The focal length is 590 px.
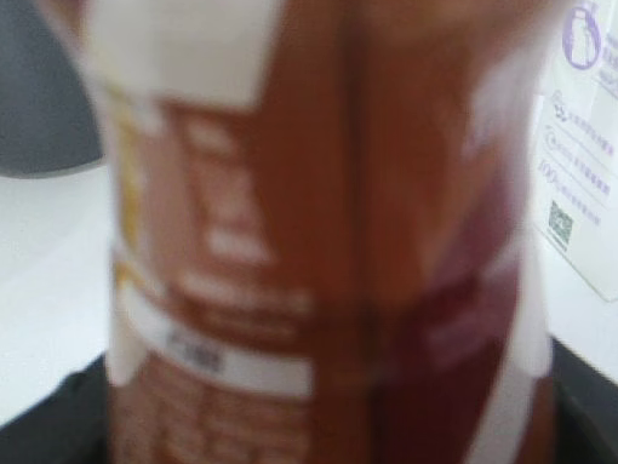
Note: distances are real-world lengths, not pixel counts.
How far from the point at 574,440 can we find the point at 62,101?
0.648 ft

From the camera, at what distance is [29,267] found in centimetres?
18.1

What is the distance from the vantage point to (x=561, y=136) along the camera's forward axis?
0.541ft

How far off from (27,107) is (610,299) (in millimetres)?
193

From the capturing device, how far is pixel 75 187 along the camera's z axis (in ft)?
0.68

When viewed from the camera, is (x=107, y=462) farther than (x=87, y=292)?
No

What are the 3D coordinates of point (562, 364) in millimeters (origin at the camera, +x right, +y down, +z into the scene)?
(38, 20, 88)

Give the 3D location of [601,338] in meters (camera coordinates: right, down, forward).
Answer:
(0.073, 0.027, 0.146)

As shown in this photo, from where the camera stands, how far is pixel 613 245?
0.503ft

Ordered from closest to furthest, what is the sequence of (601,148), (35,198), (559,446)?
(559,446), (601,148), (35,198)

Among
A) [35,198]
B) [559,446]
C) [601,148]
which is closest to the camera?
[559,446]

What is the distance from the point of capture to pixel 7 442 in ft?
0.25

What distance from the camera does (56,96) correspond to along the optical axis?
0.21 m

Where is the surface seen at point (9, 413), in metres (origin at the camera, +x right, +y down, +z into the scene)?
(-0.070, 0.042, 0.145)

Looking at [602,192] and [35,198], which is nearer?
[602,192]

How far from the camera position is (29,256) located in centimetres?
18.5

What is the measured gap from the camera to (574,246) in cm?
16.7

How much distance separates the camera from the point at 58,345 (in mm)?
158

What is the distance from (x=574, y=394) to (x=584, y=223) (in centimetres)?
9.4

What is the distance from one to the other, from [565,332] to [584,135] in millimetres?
52

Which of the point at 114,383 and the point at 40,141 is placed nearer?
the point at 114,383

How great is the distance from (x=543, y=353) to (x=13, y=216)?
0.564 ft

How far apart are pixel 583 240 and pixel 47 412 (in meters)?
0.14
